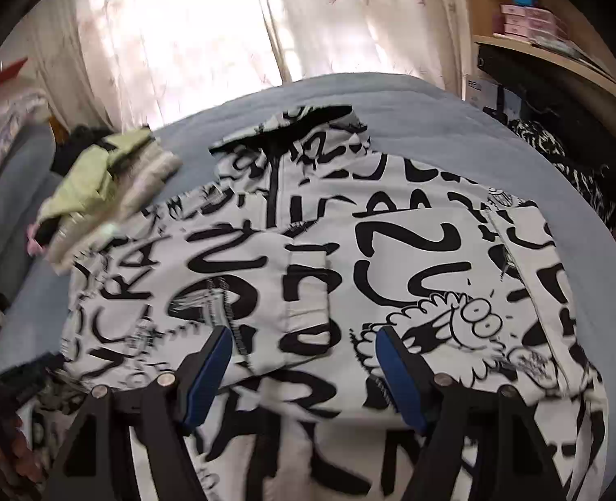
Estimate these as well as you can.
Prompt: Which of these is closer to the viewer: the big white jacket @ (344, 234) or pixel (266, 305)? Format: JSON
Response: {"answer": "pixel (266, 305)"}

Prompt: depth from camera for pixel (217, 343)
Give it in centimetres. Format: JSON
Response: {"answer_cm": 9.6}

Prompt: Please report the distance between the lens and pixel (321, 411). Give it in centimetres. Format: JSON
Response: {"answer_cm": 14.5}

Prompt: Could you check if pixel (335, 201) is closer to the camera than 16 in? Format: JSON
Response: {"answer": true}

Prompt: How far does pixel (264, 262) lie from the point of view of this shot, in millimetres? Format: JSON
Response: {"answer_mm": 235}

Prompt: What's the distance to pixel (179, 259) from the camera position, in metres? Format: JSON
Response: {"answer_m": 0.258}

